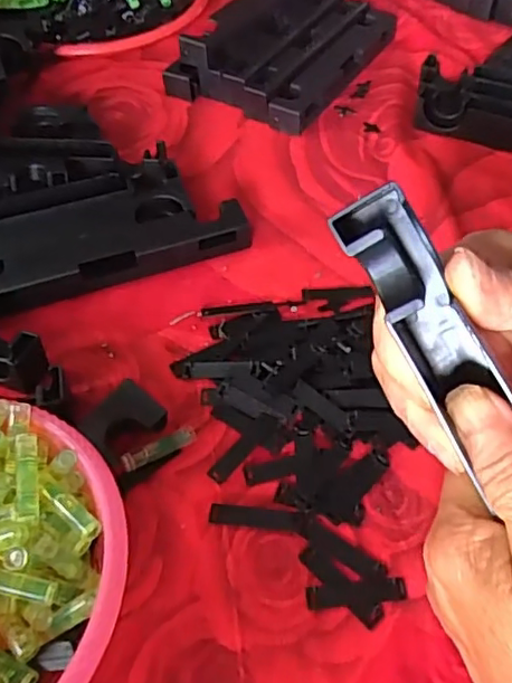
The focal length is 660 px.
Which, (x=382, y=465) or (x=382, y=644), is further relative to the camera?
(x=382, y=465)

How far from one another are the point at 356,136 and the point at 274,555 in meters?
0.349

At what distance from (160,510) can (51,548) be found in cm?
6.4

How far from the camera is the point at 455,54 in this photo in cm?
60.1

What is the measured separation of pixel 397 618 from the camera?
308mm

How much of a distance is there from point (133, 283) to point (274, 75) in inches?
9.34

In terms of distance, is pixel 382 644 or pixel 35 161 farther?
pixel 35 161

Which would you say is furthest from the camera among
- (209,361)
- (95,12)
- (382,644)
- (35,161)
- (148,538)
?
(95,12)

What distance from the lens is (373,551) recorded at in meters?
0.329

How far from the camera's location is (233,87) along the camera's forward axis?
554 millimetres

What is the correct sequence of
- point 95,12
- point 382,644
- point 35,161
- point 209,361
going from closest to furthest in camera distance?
point 382,644 < point 209,361 < point 35,161 < point 95,12

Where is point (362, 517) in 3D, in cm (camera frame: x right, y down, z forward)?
(5.4, 8.9, 34.0)

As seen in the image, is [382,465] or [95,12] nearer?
[382,465]

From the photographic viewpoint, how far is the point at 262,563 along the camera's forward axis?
32.8cm

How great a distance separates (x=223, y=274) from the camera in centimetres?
44.5

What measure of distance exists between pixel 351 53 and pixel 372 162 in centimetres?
14.2

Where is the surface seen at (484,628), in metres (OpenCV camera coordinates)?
(0.067, 0.084, 0.198)

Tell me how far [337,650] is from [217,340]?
187 mm

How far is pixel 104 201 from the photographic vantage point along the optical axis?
456 millimetres

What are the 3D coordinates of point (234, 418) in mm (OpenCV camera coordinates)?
(-12, 43, 373)

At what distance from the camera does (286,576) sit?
12.72 inches

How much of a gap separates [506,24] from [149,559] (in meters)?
0.611

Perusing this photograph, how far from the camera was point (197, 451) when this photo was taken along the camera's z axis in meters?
0.366
